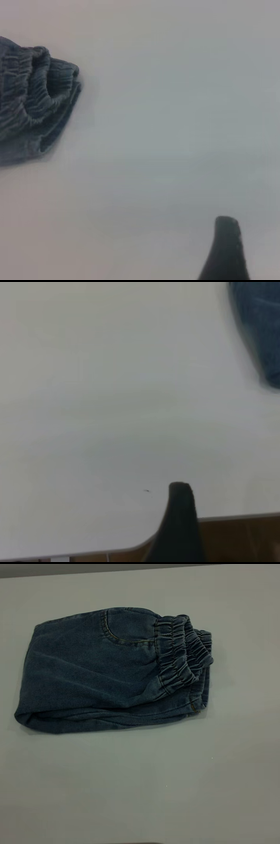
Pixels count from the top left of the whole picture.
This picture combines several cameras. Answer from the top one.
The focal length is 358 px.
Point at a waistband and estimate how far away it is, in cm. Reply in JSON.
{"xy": [29, 88], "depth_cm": 44.3}
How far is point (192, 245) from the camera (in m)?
0.404
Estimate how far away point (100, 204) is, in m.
0.429
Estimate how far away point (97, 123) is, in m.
0.492
